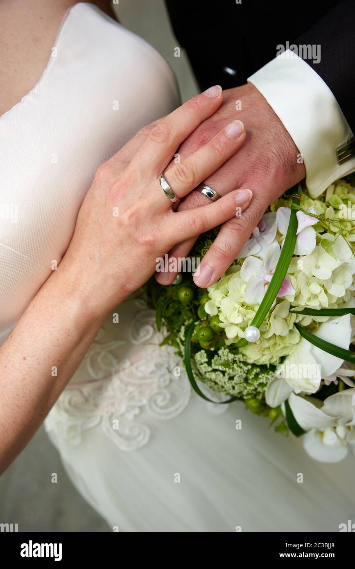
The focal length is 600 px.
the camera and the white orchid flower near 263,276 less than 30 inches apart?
Yes

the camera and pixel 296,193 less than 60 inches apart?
Yes

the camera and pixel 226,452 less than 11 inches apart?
No

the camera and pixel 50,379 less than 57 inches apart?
Yes

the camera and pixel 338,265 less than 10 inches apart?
No

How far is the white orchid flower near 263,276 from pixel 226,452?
26.9 centimeters

